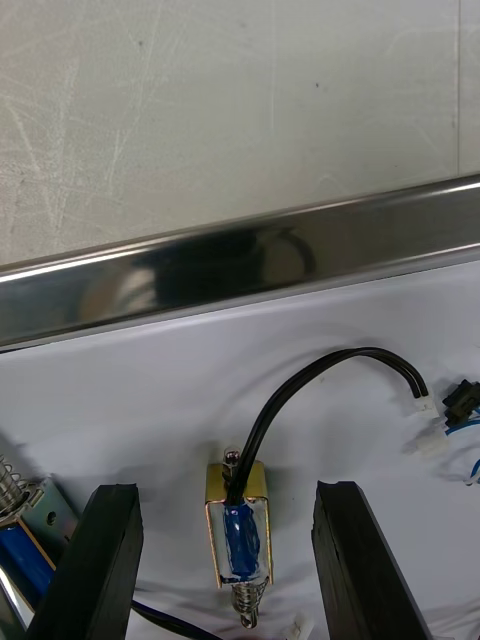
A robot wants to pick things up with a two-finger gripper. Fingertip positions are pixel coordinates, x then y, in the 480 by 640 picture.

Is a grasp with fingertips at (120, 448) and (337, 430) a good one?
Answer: No

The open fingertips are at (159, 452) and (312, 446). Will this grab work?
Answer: No

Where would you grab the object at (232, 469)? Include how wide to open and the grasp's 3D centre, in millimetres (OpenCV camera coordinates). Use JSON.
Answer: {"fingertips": [[162, 533], [305, 524]], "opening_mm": 41, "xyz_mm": [1, 62, 110]}

